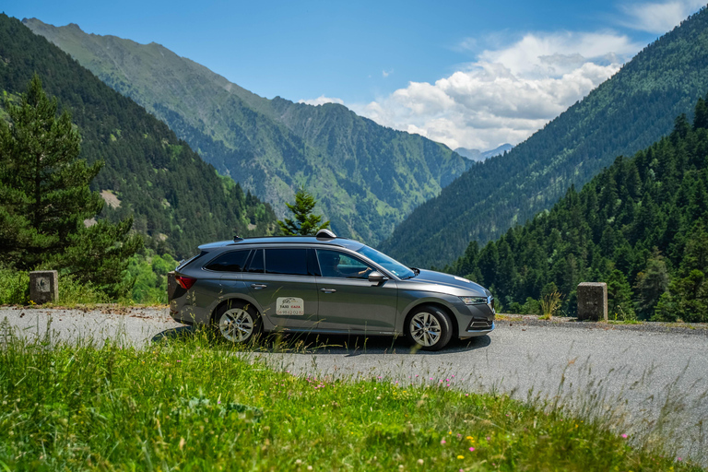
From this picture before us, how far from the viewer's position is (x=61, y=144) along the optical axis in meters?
20.2

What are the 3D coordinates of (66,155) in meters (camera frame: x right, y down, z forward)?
(-12.06, -3.39, 20.62)

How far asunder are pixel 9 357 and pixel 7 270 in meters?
13.6

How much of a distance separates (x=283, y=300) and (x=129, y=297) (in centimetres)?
2122

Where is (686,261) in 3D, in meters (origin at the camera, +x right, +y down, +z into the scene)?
(51.50, 3.93, 76.12)

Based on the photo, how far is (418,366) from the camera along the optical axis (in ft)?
20.9

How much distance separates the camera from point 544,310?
35.2 ft

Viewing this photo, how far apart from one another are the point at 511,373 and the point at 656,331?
13.9 feet

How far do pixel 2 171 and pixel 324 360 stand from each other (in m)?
19.0

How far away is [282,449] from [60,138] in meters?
21.5

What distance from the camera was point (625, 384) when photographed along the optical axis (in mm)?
5273

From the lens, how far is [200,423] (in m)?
3.28

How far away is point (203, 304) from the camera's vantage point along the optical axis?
291 inches

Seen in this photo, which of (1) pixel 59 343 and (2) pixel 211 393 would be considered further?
(1) pixel 59 343

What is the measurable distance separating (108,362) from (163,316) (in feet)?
20.4

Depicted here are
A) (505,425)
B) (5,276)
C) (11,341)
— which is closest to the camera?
(505,425)

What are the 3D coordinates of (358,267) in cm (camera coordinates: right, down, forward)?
(6, 48, 747)

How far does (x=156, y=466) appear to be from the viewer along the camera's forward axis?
2.77 metres

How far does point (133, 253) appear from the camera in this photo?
78.6 ft

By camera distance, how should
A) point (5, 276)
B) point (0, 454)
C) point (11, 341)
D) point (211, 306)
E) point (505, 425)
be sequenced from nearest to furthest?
point (0, 454) < point (505, 425) < point (11, 341) < point (211, 306) < point (5, 276)

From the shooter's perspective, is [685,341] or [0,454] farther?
[685,341]

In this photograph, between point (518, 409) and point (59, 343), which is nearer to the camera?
point (518, 409)

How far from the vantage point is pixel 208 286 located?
292 inches
